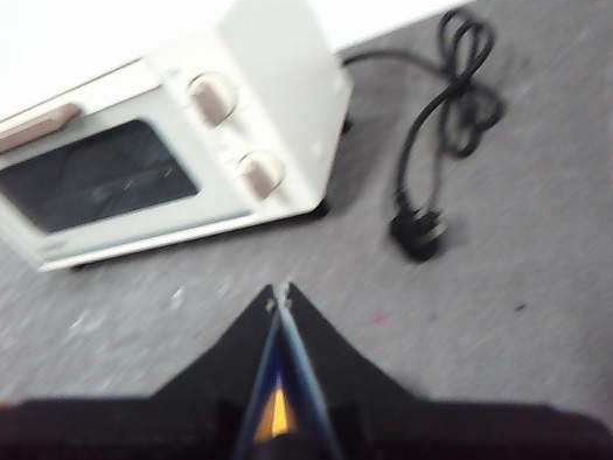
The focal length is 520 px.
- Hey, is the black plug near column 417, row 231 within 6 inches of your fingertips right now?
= No.
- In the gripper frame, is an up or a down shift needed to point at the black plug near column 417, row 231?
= Down.
